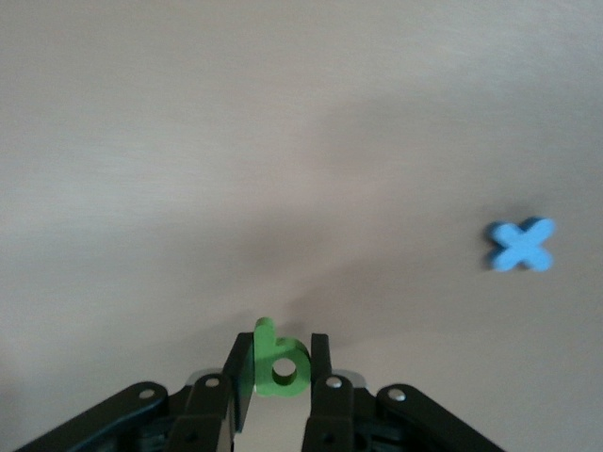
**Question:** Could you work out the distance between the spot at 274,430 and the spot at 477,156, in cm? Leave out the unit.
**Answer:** 17.4

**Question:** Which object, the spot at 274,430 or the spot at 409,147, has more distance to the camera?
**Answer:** spot at 274,430

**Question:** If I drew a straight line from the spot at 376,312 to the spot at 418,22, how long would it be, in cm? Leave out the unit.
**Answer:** 13.2

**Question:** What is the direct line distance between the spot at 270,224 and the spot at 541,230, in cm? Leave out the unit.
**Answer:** 12.2

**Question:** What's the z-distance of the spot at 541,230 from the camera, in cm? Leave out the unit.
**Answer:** 16.2

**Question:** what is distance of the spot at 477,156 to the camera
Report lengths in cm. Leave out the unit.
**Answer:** 16.3

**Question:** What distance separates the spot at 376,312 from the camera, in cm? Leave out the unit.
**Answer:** 18.1

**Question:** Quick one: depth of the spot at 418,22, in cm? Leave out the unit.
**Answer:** 15.3

